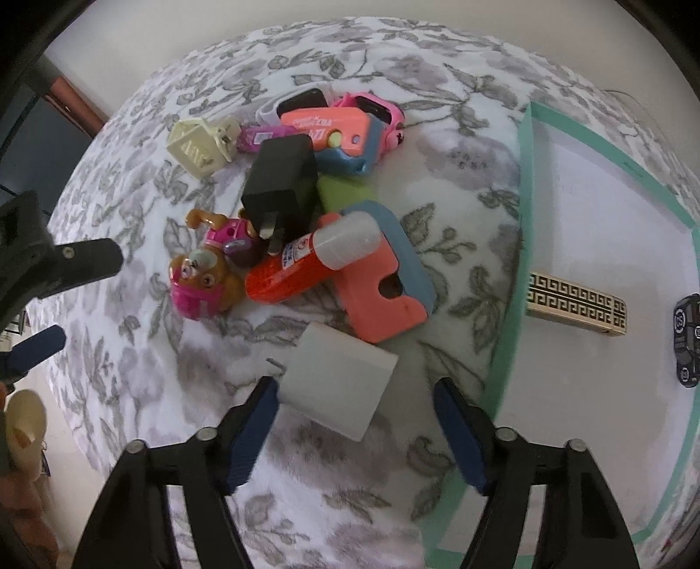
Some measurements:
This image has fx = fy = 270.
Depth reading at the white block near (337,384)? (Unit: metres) 0.106 m
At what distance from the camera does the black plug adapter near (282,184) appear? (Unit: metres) 0.107 m
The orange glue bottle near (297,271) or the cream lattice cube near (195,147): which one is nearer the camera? the orange glue bottle
